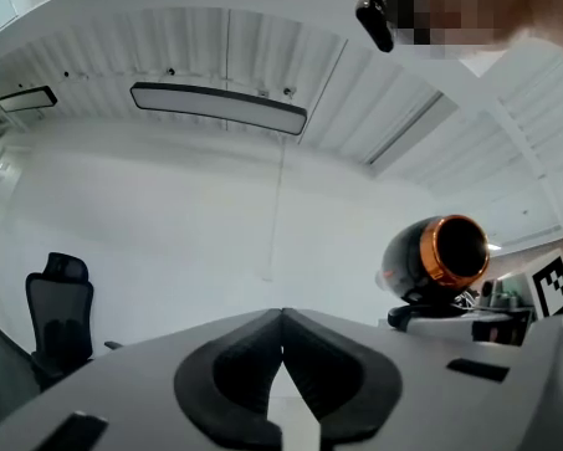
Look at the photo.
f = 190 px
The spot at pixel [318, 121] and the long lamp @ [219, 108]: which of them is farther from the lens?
The spot at pixel [318, 121]
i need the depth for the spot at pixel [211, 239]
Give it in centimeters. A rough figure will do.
Roughly 132 cm
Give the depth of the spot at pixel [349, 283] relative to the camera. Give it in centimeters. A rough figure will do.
Roughly 146 cm
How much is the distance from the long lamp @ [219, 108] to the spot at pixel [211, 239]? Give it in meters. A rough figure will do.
Roughly 0.88 m
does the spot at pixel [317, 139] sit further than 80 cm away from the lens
Yes
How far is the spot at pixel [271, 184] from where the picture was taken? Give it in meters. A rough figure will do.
Roughly 1.56 m
